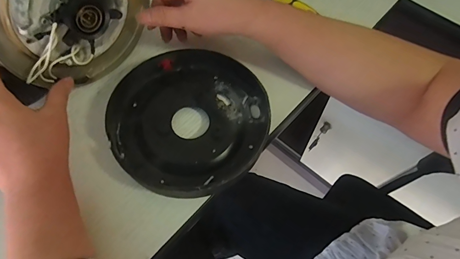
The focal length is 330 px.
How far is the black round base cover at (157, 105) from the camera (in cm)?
33.7
